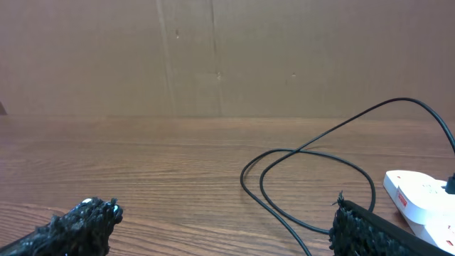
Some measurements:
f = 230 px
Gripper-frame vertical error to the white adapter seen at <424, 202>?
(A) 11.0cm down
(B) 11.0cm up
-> A
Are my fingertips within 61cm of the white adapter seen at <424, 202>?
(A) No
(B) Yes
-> B
